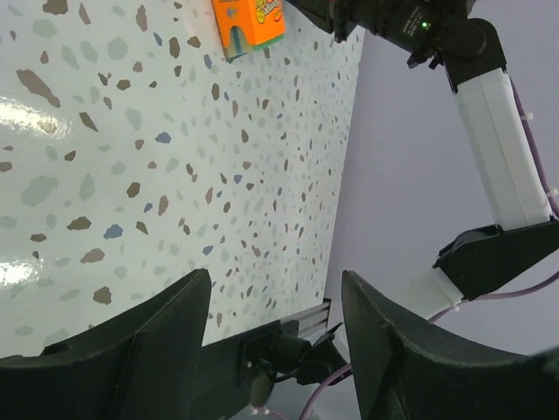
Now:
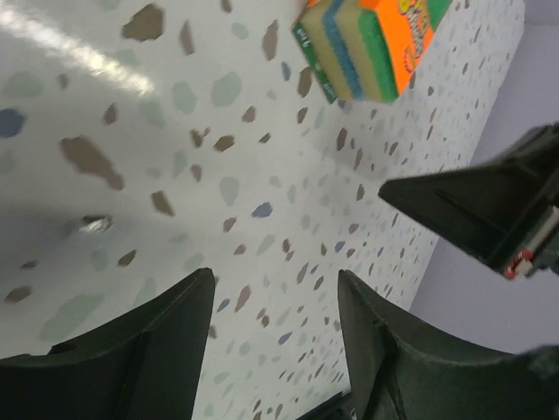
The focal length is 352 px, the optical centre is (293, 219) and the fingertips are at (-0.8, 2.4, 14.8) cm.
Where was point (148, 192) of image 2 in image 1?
[77, 112]
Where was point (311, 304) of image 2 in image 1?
[225, 224]
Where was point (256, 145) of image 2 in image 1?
[147, 89]
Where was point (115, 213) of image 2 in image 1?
[57, 122]
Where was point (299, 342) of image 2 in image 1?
[222, 257]
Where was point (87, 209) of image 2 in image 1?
[39, 117]
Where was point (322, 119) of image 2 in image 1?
[195, 75]
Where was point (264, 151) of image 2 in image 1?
[154, 94]
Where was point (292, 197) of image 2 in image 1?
[185, 131]
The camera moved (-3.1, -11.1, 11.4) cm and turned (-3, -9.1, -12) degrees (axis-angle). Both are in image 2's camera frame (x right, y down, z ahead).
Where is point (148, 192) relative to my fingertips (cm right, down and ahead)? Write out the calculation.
Match in image 1: (77, 112)
Lens distortion: small
With the camera's turn undone = (77, 112) rotated by (3, 9.1, 12) degrees = (170, 65)
Disparity in y = 65 - 192 = -127 px
Pixels from centre = 65 - 219 = -154 px
Depth = (focal length · move down - pixels from centre · move ahead) / disparity = (352 · (-11.1) - (-154) · 11.4) / (-127) = (-3907.2 - (-1755.6)) / (-127) = -2151.6 / (-127) = 16.9 cm
Right of the camera = (x - centre x) · depth / focal length = (148 - 293) · 16.9 / 352 = -7.0 cm
Down from the camera = (y - centre y) · depth / focal length = (192 - 219) · 16.9 / 352 = -1.3 cm
Offset = (right, down, depth) - fingertips = (-7.0, -1.3, 16.9) - (-0.8, 2.4, 14.8) = (-6.2, -3.7, 2.1) cm
Would the fingertips close on that exact spot? no
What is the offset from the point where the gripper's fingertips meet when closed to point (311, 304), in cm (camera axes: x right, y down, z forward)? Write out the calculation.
Match in image 1: (225, 224)
Lens distortion: small
With the camera's turn undone = (225, 224) rotated by (3, 9.1, 12) degrees = (284, 197)
Disparity in y = 197 - 304 = -107 px
Pixels from centre = 197 - 219 = -22 px
Depth = (focal length · move down - pixels from centre · move ahead) / disparity = (352 · (-11.1) - (-22) · 11.4) / (-107) = (-3907.2 - (-250.8)) / (-107) = -3656.4 / (-107) = 34.2 cm
Right of the camera = (x - centre x) · depth / focal length = (311 - 293) · 34.2 / 352 = 1.7 cm
Down from the camera = (y - centre y) · depth / focal length = (304 - 219) · 34.2 / 352 = 8.3 cm
Offset = (right, down, depth) - fingertips = (1.7, 8.3, 34.2) - (-0.8, 2.4, 14.8) = (2.5, 5.9, 19.4) cm
Would the fingertips close on that exact spot? no
